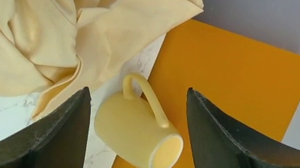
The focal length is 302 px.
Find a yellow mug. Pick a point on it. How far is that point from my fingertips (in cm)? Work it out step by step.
Where the fingertips would meet: at (138, 96), depth ≈ 14.9 cm
Yellow mug: at (135, 135), depth ≈ 36.5 cm
Forward = object depth - fingertip depth = 36.5 - 14.9 = 21.6 cm
Right of the fingertips ≈ -0.5 cm
Down from the fingertips ≈ 7.7 cm
Straight-line distance = sqrt(forward^2 + right^2 + down^2) = sqrt(21.6^2 + (-0.5)^2 + 7.7^2) = 22.9 cm
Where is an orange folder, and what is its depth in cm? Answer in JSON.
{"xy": [243, 92], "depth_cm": 36.9}
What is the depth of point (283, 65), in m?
0.346
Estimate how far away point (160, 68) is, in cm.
45.0
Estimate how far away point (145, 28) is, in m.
0.320
